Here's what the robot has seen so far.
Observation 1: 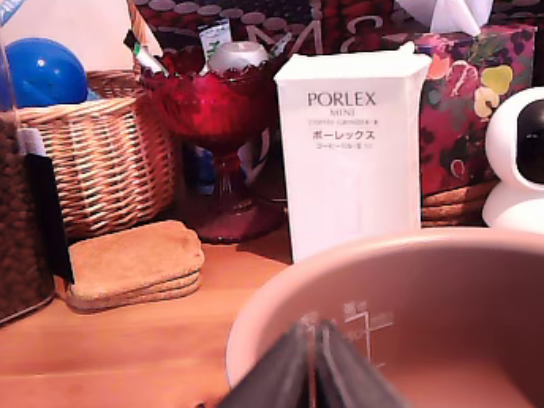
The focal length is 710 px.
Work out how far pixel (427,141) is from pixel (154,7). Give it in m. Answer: Approximately 0.214 m
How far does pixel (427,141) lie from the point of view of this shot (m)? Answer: Approximately 0.468 m
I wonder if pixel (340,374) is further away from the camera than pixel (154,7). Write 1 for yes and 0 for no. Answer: 0
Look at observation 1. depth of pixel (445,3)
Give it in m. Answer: Approximately 0.456 m
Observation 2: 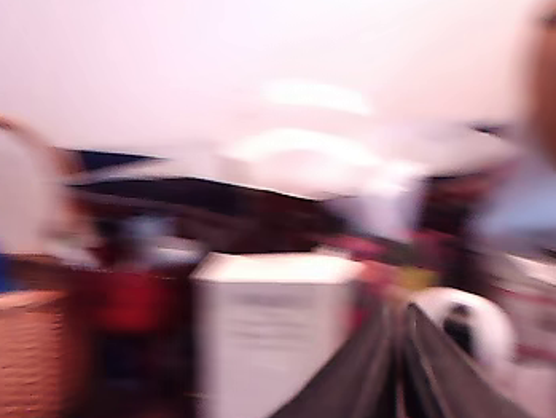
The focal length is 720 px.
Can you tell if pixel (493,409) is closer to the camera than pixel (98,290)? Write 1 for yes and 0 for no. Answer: 1
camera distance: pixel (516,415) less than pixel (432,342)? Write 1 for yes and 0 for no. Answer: 1
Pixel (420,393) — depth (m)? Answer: Approximately 0.101 m
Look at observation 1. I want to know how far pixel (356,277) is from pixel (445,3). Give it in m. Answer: Approximately 0.259 m
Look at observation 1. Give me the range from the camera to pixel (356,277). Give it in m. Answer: Approximately 0.266 m
